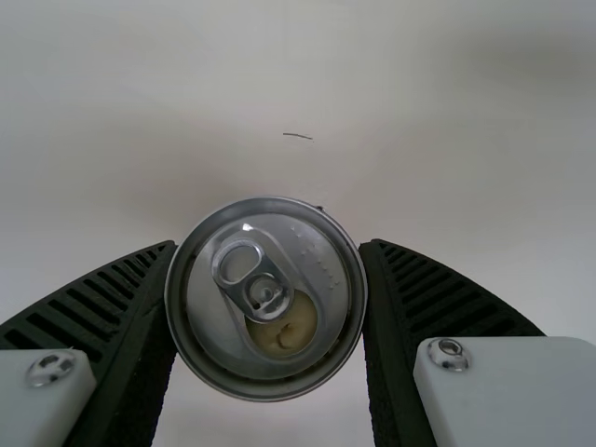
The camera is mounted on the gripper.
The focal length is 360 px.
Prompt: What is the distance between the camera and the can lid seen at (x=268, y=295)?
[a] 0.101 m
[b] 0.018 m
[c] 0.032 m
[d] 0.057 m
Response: [a]

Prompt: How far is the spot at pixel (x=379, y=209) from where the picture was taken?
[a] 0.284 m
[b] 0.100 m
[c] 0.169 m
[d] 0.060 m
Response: [a]

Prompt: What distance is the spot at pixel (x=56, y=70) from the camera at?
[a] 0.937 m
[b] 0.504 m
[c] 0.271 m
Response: [c]

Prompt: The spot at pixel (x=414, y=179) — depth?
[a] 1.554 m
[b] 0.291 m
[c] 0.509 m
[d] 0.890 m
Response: [b]

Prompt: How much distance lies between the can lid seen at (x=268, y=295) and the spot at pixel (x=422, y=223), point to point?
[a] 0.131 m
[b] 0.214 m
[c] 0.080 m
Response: [b]

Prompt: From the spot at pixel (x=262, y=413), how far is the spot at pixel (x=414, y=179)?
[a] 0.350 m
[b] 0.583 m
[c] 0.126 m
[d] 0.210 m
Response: [d]

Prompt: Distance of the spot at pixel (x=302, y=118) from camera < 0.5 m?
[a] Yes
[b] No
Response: [a]

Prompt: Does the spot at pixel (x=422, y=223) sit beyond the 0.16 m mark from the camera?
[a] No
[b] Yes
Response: [b]

